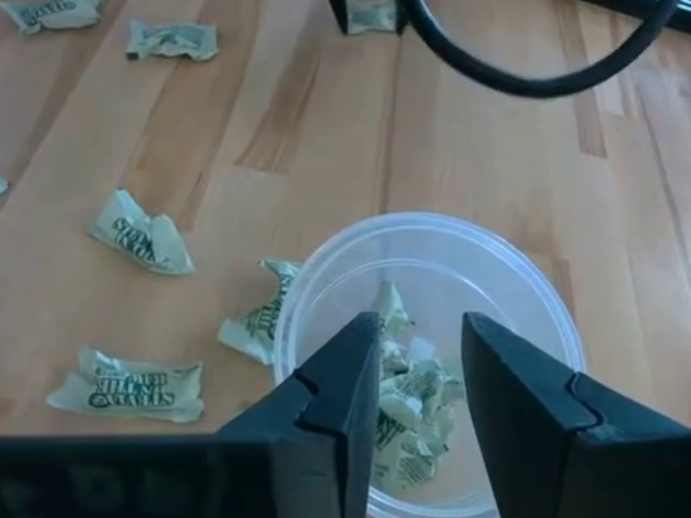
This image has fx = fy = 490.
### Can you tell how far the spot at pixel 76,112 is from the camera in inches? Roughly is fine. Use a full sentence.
In this image, the depth of the spot at pixel 76,112 is roughly 11 in.

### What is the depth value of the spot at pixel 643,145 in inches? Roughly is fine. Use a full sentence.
The spot at pixel 643,145 appears at a camera distance of 14 in.

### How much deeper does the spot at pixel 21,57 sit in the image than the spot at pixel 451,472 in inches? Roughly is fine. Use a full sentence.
The camera's distance to the spot at pixel 21,57 is greater than its distance to the spot at pixel 451,472 by 3 in.

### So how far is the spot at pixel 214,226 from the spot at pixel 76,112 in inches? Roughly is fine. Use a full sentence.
Taking depth into account, the spot at pixel 214,226 and the spot at pixel 76,112 are 4 in apart.

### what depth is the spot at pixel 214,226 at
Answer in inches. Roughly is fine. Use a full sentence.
In this image, the depth of the spot at pixel 214,226 is roughly 10 in.

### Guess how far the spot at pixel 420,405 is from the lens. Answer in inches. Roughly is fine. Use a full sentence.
From the lens, the spot at pixel 420,405 is about 8 in away.

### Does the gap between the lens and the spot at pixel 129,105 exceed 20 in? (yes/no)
no

